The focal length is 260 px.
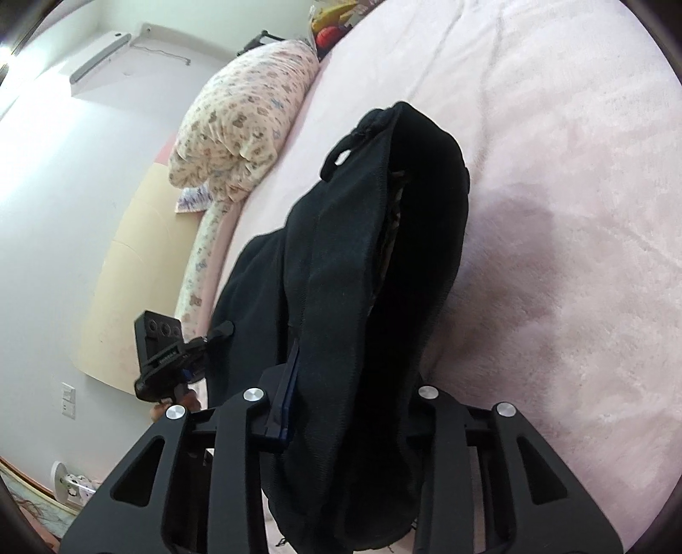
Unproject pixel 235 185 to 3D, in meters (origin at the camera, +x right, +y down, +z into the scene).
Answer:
(-0.356, -0.310, 0.789)

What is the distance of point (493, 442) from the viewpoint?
59mm

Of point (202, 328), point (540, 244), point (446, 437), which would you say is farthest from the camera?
point (202, 328)

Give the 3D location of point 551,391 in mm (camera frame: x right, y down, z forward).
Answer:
(69, 37, 61)

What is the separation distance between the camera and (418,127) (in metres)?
0.083

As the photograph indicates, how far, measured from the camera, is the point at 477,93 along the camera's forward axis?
125 mm

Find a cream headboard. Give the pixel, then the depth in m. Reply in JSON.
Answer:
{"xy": [128, 272], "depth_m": 0.907}

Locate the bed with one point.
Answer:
[575, 213]

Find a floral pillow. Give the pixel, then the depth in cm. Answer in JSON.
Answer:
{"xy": [242, 128], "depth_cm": 58.1}

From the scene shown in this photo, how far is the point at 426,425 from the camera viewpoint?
0.224ft

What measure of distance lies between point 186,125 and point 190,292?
542 millimetres

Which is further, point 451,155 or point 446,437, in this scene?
point 451,155

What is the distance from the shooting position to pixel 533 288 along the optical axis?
8.0 cm

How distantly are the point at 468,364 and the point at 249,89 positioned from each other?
819mm

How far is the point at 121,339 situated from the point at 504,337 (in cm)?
129.0

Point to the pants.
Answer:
(383, 238)

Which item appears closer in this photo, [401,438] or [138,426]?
[401,438]

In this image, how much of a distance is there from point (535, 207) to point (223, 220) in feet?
2.960

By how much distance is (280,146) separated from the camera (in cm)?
63.0

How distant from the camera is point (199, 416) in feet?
0.233

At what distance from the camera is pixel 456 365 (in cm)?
10.2
